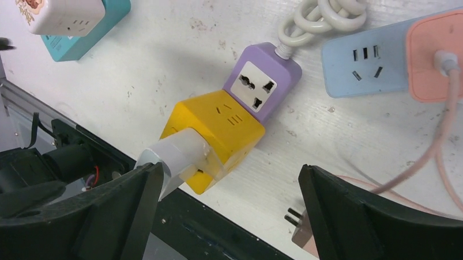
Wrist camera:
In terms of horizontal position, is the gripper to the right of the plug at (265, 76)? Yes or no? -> no
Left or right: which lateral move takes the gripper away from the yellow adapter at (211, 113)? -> right
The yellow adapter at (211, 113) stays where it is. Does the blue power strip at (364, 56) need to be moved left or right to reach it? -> left
